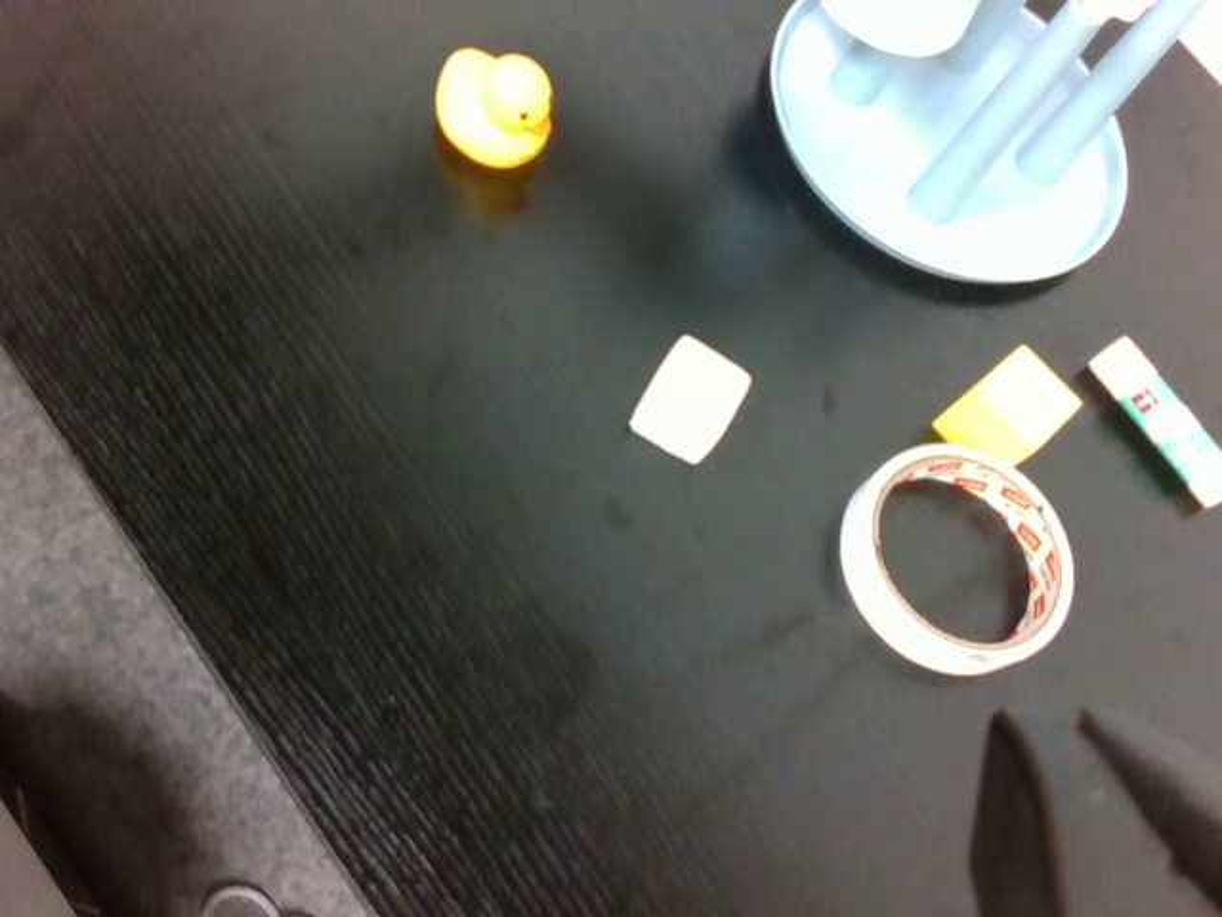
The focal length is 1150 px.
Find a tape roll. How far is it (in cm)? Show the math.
Position in the image: (957, 467)
Opposite edges: (872, 476), (1042, 646)
Span in pixels = √((1042 - 872)² + (646 - 476)²) = 240 px
Real span ≈ 9.3 cm
Depth = focal length · real span / span in pixels = 1150 · 9.3 / 240 = 44.6 cm
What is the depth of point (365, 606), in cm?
41.6
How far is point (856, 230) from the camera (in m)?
0.542
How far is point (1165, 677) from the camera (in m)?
0.490
